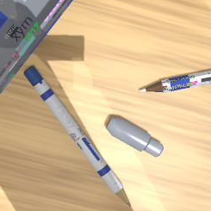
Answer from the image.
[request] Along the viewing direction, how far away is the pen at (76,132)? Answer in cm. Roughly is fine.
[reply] Roughly 36 centimetres.
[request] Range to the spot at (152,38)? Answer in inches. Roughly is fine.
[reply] Roughly 15 inches.
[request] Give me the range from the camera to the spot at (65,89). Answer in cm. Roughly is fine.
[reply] Roughly 37 centimetres.
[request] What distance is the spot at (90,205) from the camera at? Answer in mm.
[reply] Roughly 377 millimetres.
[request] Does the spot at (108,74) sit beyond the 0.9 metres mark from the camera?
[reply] Nope.
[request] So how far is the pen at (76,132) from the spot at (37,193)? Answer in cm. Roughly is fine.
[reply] Roughly 6 centimetres.
